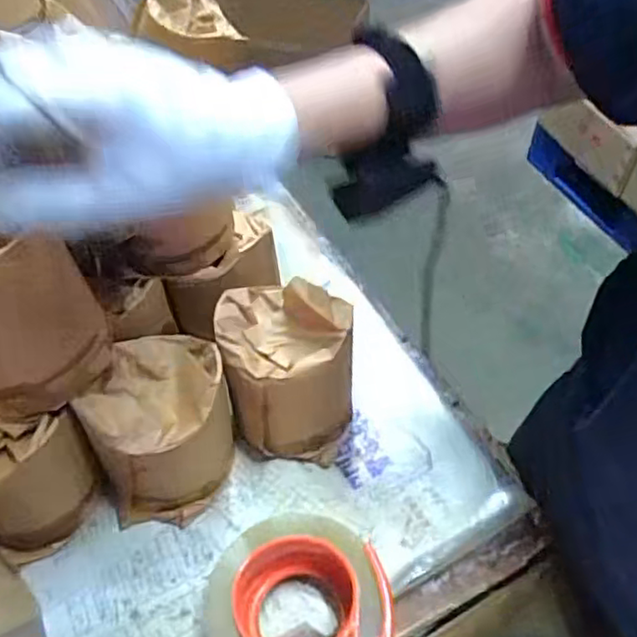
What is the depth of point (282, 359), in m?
0.458
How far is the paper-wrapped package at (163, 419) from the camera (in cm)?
48.4
